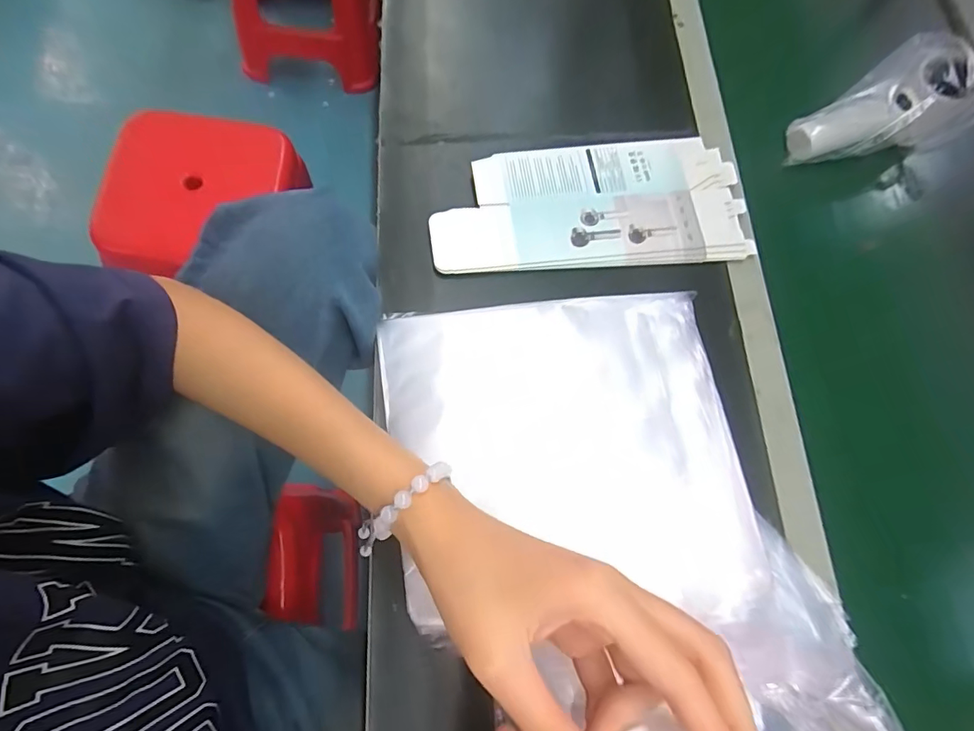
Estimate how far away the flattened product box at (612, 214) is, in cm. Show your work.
Edge pixels: (429, 222), (743, 200)
Real span ≈ 28.4 cm
Span in pixels = √((743 - 429)² + (222 - 200)²) = 315 px
Focal length ≈ 470 px
Distance = focal length · real span / span in pixels = 470 · 28.4 / 315 = 42.4 cm
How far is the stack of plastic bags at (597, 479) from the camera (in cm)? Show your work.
Edge pixels: (386, 428), (730, 428)
Real span ≈ 25.2 cm
Span in pixels = 730 - 386 = 344 px
Distance = focal length · real span / span in pixels = 470 · 25.2 / 344 = 34.4 cm
